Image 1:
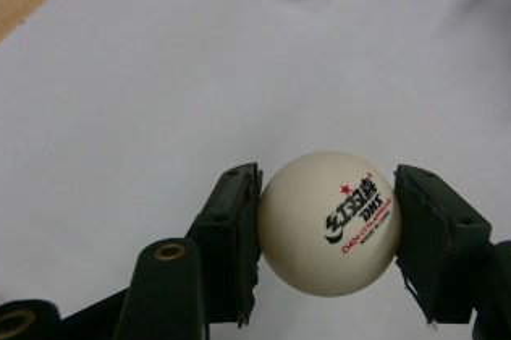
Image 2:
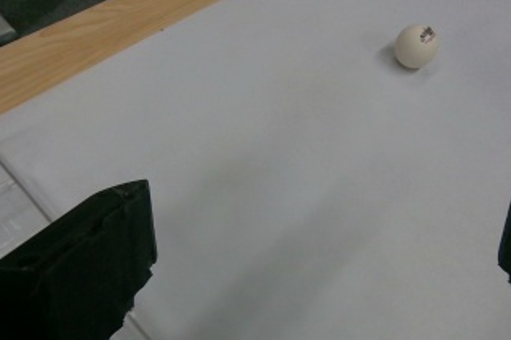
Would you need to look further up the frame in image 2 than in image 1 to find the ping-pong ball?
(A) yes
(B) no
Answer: A
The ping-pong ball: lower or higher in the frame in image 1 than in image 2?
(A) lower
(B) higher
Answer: A
